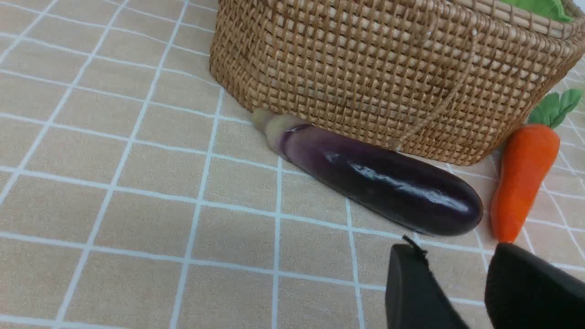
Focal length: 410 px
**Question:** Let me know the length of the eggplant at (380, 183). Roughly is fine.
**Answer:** around 0.16 m

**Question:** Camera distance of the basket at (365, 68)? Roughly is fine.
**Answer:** around 0.27 m

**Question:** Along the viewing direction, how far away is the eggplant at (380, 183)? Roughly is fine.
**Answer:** around 0.25 m

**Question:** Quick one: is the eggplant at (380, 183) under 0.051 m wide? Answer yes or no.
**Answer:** yes

